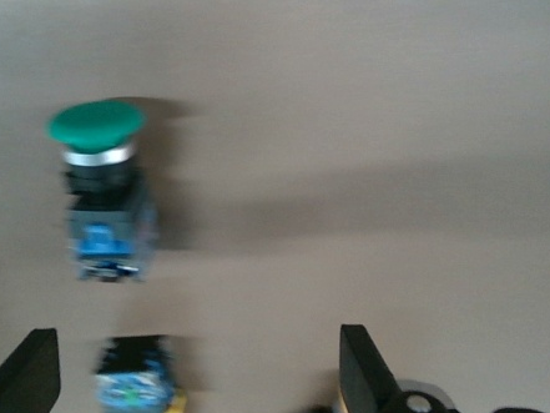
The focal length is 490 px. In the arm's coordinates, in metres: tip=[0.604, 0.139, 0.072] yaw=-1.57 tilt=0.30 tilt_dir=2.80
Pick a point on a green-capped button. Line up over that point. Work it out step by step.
Green-capped button: pixel (94, 127)
Spot straight below the gripper: (228, 219)
Offset right in the picture ≈ -0.052 m
Offset up in the picture ≈ 0.057 m
Picture right, in the arm's axes = (cos(yaw), sin(yaw)) = (cos(-1.57), sin(-1.57)) = (0.001, -1.000)
Picture up, in the arm's axes = (-sin(yaw), cos(yaw)) = (1.000, 0.001)
Move = offset right × picture right + offset up × picture up = -0.052 × (0.001, -1.000) + 0.057 × (1.000, 0.001) = (0.057, 0.052) m
New position = tip + move = (0.604, 0.139) + (0.057, 0.052) = (0.661, 0.191) m
Distance to move = √(0.057² + 0.052²) = 0.077 m
Lined up before moving (within 0.02 m)? 0.077 ≥ 0.02, so no
